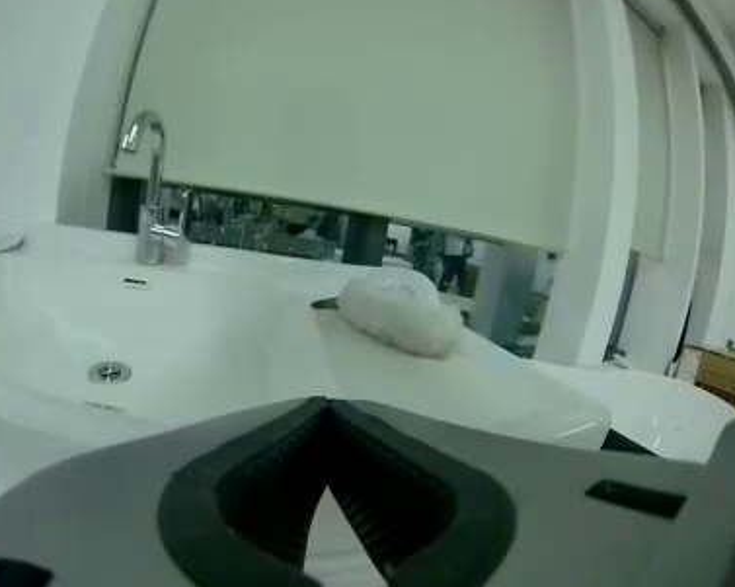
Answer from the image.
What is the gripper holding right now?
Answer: Nothing
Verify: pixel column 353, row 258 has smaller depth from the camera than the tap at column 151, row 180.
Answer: Nope
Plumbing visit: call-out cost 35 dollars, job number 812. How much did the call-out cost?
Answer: 35 dollars
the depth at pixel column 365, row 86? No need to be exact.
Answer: 0.70 m
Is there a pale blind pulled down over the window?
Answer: Yes, there is.
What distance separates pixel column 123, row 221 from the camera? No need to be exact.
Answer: 0.68 m
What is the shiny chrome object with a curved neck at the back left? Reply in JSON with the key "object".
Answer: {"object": "tap"}
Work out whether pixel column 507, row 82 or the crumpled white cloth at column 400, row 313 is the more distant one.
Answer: Pixel column 507, row 82
